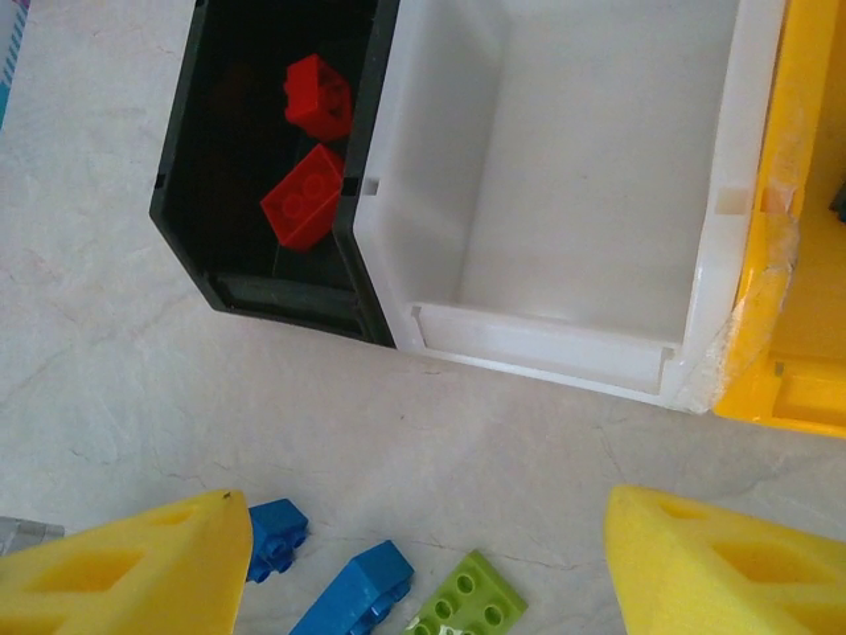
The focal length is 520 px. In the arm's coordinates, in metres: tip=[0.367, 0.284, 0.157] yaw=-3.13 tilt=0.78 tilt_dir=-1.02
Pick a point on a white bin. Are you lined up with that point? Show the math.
White bin: pixel (542, 345)
Spot straight below the gripper: (575, 459)
Gap right in the picture ≈ -0.001 m
Gap up in the picture ≈ 0.043 m
Picture right, in the arm's axes = (cos(yaw), sin(yaw)) = (cos(-3.13), sin(-3.13)) = (-1.000, -0.012)
Picture up, in the arm's axes = (-sin(yaw), cos(yaw)) = (0.012, -1.000)
Move = gap right · picture right + gap up · picture up = -0.001 · (-1.000, -0.012) + 0.043 · (0.012, -1.000) = (0.002, -0.043) m
Goal = tip + move = (0.367, 0.284) + (0.002, -0.043) = (0.369, 0.241) m
Distance to move = √(0.002² + (-0.043)²) = 0.043 m
Lined up (within 0.02 m)? 0.043 ≥ 0.02, so no
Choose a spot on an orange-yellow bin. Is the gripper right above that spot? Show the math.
Orange-yellow bin: pixel (807, 265)
Spot straight below the gripper: (575, 459)
Gap right in the picture ≈ 0.087 m
Gap up in the picture ≈ 0.070 m
Picture right, in the arm's axes = (cos(yaw), sin(yaw)) = (cos(-3.13), sin(-3.13)) = (-1.000, -0.012)
Picture up, in the arm's axes = (-sin(yaw), cos(yaw)) = (0.012, -1.000)
Move = gap right · picture right + gap up · picture up = 0.087 · (-1.000, -0.012) + 0.070 · (0.012, -1.000) = (-0.086, -0.071) m
Goal = tip + move = (0.367, 0.284) + (-0.086, -0.071) = (0.281, 0.213) m
Distance to move = √((-0.086)² + (-0.071)²) = 0.112 m
Lined up (within 0.02 m)? 0.112 ≥ 0.02, so no
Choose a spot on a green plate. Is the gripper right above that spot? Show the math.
Green plate: pixel (465, 602)
Spot straight below the gripper: (575, 459)
Gap right in the picture ≈ -0.048 m
Gap up in the picture ≈ -0.060 m
Picture right, in the arm's axes = (cos(yaw), sin(yaw)) = (cos(-3.13), sin(-3.13)) = (-1.000, -0.012)
Picture up, in the arm's axes = (-sin(yaw), cos(yaw)) = (0.012, -1.000)
Move = gap right · picture right + gap up · picture up = -0.048 · (-1.000, -0.012) + (-0.060) · (0.012, -1.000) = (0.047, 0.061) m
Goal = tip + move = (0.367, 0.284) + (0.047, 0.061) = (0.414, 0.345) m
Distance to move = √(0.047² + 0.061²) = 0.077 m
Lined up (within 0.02 m)? 0.077 ≥ 0.02, so no
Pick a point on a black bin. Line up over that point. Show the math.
Black bin: pixel (283, 298)
Spot straight below the gripper: (575, 459)
Gap right in the picture ≈ -0.124 m
Gap up in the picture ≈ 0.074 m
Picture right, in the arm's axes = (cos(yaw), sin(yaw)) = (cos(-3.13), sin(-3.13)) = (-1.000, -0.012)
Picture up, in the arm's axes = (-sin(yaw), cos(yaw)) = (0.012, -1.000)
Move = gap right · picture right + gap up · picture up = -0.124 · (-1.000, -0.012) + 0.074 · (0.012, -1.000) = (0.125, -0.073) m
Goal = tip + move = (0.367, 0.284) + (0.125, -0.073) = (0.492, 0.211) m
Distance to move = √(0.125² + (-0.073)²) = 0.145 m
Lined up before the move (within 0.02 m)? 0.145 ≥ 0.02, so no
